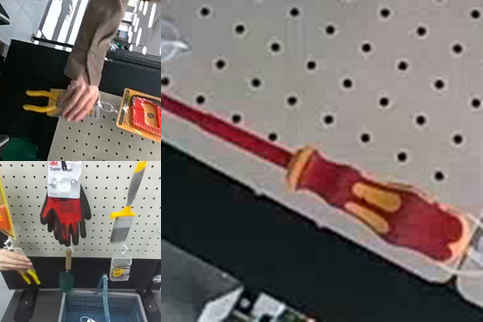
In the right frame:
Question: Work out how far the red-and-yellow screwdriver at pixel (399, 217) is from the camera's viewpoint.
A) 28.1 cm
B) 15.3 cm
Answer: A

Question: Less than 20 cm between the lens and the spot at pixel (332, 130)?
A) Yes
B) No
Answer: B

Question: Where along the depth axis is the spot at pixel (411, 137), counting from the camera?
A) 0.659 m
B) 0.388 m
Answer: B

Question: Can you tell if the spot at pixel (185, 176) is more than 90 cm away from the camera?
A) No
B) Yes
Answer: A

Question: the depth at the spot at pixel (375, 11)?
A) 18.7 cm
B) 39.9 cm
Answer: B

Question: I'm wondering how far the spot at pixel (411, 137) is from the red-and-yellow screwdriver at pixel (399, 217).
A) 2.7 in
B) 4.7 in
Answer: B

